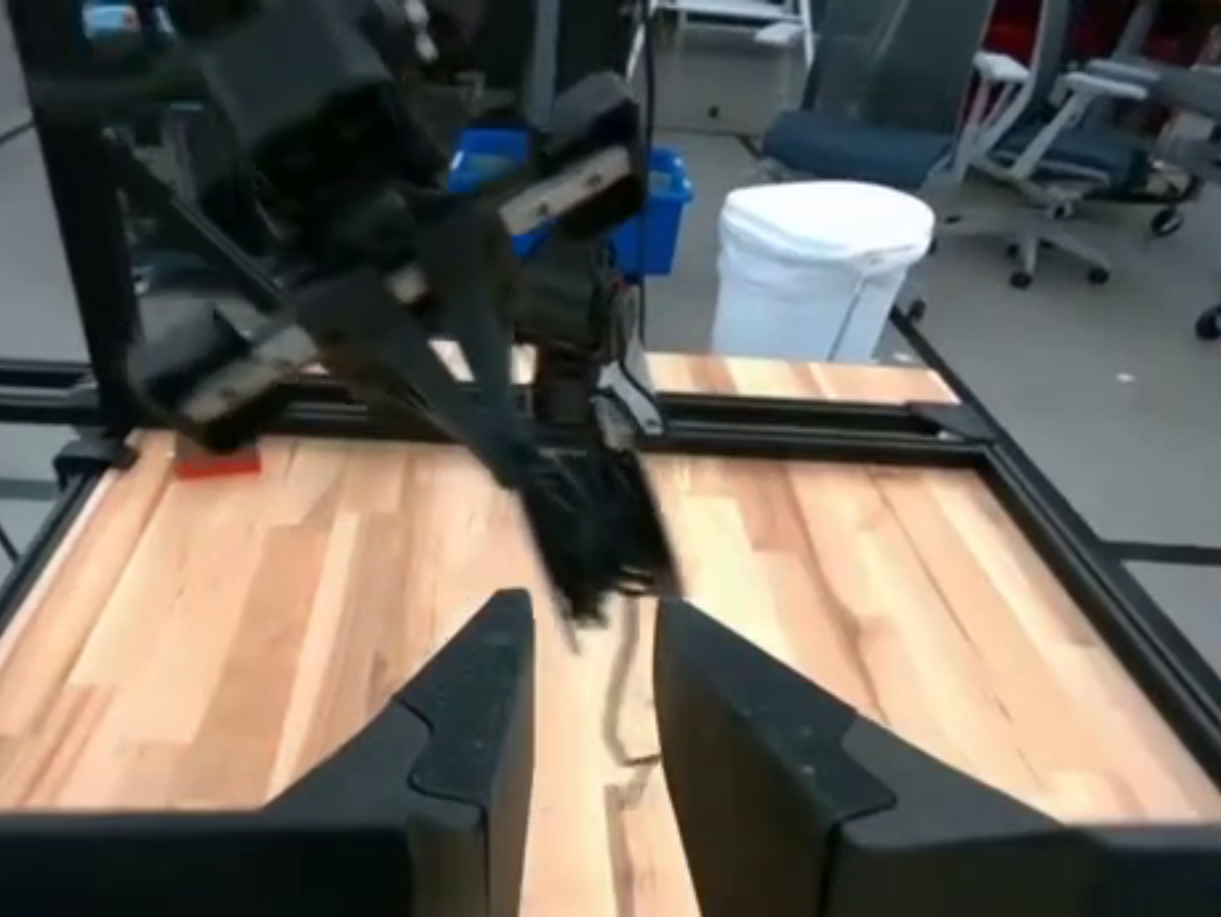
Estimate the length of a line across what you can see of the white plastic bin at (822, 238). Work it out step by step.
Physical span ~ 38.2 cm
Opposite edges: (717, 263), (903, 276)
Span in pixels = sqrt((903 - 717)**2 + (276 - 263)**2) = 186 px
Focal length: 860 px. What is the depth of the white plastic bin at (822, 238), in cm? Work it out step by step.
Distance from the camera = focal length * physical span / span in pixels = 860 * 38.2 / 186 = 176.6 cm
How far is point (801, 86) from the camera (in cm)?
297.9
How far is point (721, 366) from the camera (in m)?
0.86
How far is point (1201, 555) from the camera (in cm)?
195.0
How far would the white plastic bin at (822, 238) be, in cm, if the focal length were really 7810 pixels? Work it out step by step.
Distance from the camera = focal length * physical span / span in pixels = 7810 * 38.2 / 186 = 1604.0 cm
